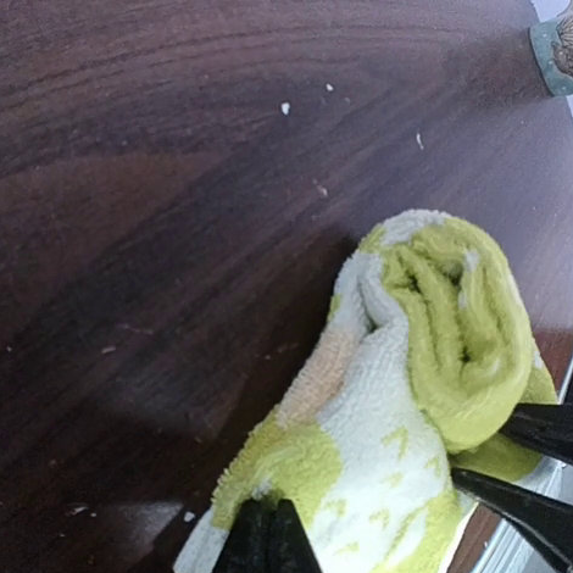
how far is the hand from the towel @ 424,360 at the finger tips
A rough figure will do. 6 centimeters
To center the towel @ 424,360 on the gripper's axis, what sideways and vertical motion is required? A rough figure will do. right 4 centimeters, up 3 centimeters
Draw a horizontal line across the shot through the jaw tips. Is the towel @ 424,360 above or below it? above
